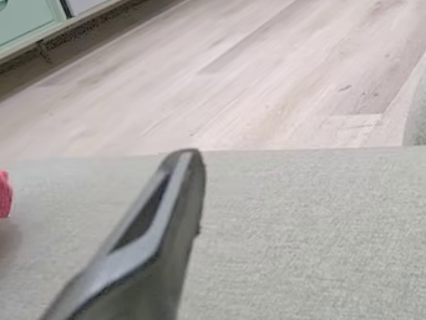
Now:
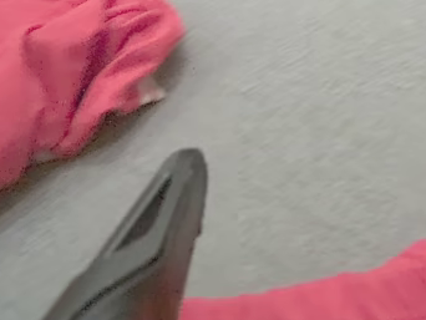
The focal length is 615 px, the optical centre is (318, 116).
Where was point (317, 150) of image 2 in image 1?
hidden
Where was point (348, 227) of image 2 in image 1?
out of view
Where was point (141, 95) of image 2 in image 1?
out of view
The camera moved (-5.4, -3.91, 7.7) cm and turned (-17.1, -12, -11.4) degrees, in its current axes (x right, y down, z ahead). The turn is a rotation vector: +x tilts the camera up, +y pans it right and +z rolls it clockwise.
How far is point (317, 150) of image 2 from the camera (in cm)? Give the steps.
Same point in image 1: hidden, so can't triangulate
Depth ≈ 25.8 cm
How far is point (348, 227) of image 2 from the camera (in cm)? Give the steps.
Same point in image 1: out of view, so can't triangulate
Depth ≈ 21.9 cm
